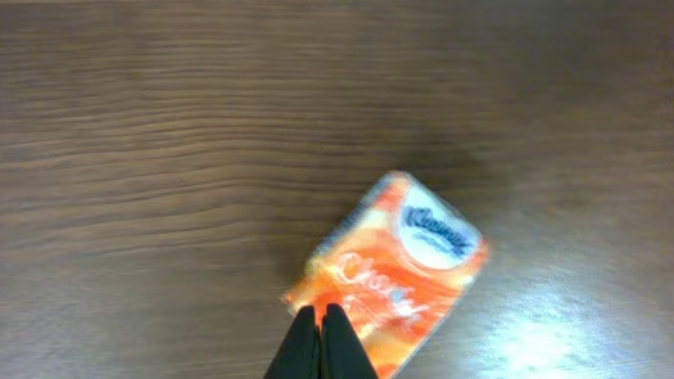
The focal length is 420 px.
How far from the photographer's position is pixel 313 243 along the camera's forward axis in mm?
189

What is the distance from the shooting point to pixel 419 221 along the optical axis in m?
0.16

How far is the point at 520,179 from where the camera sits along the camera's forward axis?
201 mm

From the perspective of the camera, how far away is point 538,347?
213mm

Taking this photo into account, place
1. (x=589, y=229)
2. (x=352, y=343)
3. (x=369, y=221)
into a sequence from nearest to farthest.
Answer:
(x=352, y=343)
(x=369, y=221)
(x=589, y=229)

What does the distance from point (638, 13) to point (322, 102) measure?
0.16 m

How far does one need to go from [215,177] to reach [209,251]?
32 millimetres

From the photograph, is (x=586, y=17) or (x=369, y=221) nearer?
(x=369, y=221)

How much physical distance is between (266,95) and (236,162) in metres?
0.03

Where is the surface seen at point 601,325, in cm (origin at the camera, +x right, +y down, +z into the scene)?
(13.5, 6.9, 21.7)

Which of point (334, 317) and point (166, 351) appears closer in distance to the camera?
point (334, 317)

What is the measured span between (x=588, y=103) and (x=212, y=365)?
21.5 cm

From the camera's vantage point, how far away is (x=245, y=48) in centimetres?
17.5

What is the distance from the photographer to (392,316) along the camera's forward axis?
6.42 inches

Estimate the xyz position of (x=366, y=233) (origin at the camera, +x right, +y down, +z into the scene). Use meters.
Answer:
(0.011, 0.017, 0.163)

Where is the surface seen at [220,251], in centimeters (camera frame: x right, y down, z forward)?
(-5.2, 2.7, 18.3)

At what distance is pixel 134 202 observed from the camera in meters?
0.18

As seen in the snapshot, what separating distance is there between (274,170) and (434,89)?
3.19 inches

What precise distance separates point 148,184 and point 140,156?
0.01 metres

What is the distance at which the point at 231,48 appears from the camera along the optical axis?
174 millimetres

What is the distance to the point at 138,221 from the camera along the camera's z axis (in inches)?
6.96

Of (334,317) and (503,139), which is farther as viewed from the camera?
(503,139)

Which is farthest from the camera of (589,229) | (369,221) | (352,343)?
(589,229)
